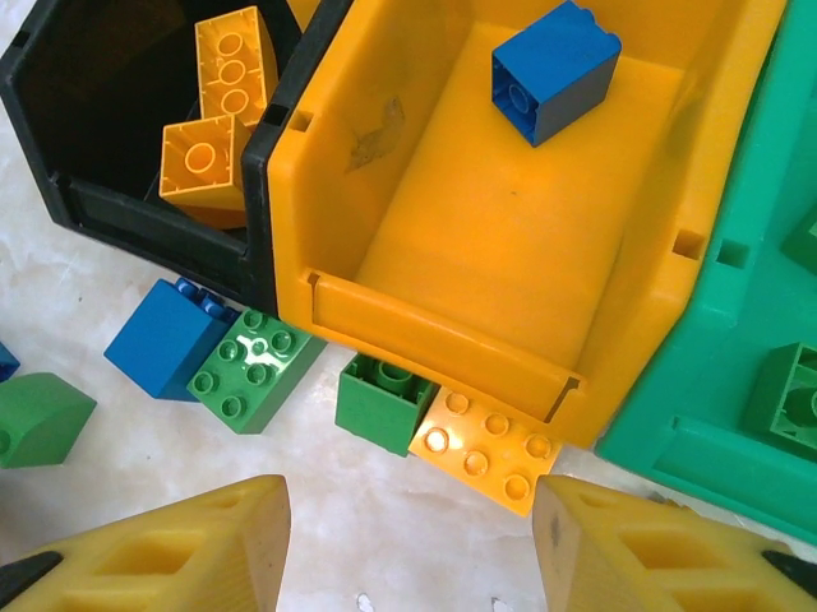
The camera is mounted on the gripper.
For the blue brick at x=552, y=73 to be centred across the width of the image, it must move to the left.
Toward the green brick at x=250, y=372, the blue brick at x=552, y=73 must move in the image in this vertical direction: down.
Toward the green cube at x=384, y=400, the orange bin at x=503, y=268 must move in the image in this vertical direction: down.
The sideways direction that takes the gripper away from the orange bin at x=503, y=268 is left.
